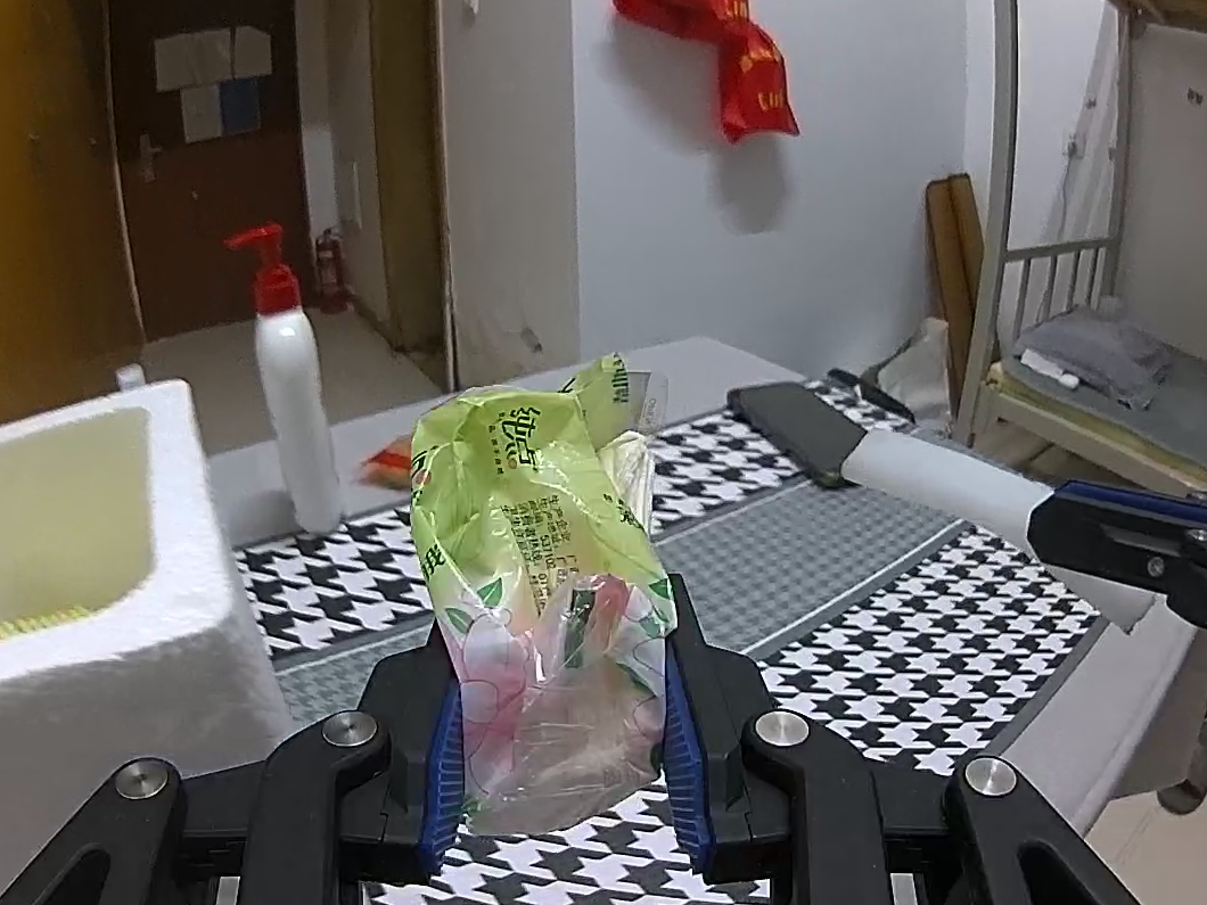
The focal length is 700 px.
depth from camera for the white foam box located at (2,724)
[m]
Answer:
~0.105 m
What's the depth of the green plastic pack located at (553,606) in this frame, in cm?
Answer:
~9.8 cm
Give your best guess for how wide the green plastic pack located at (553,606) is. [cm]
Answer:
~3.6 cm
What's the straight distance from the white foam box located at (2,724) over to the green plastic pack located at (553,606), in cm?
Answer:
~12.8 cm
